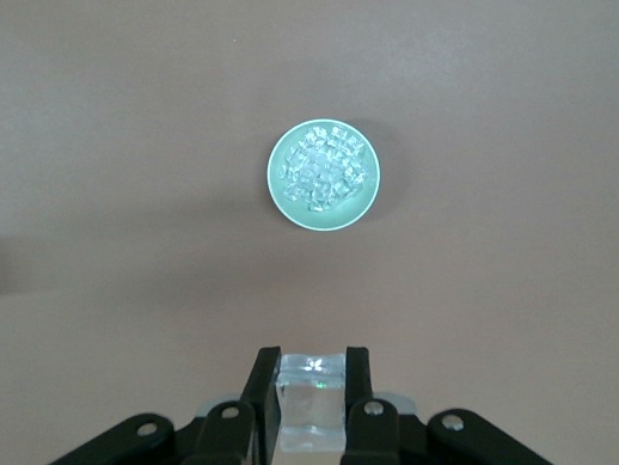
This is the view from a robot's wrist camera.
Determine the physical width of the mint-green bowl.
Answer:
13.5 centimeters
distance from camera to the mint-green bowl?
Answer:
57.8 centimeters
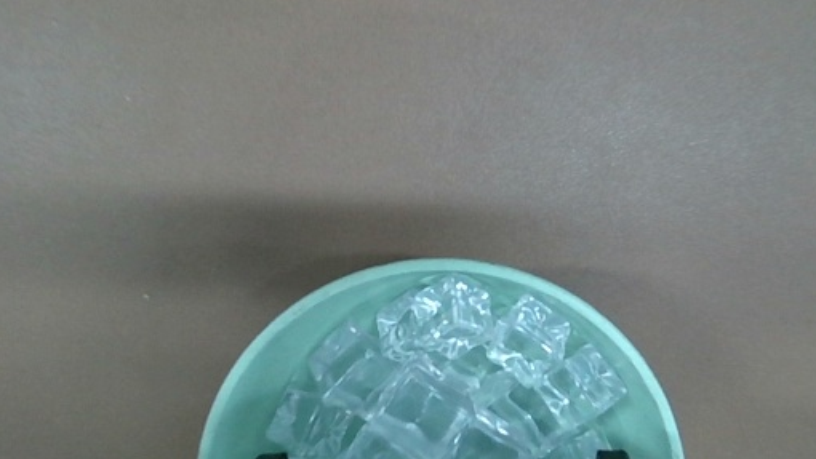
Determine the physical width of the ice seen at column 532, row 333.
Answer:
2.0 centimeters
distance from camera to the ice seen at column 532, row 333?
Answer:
17.7 centimeters
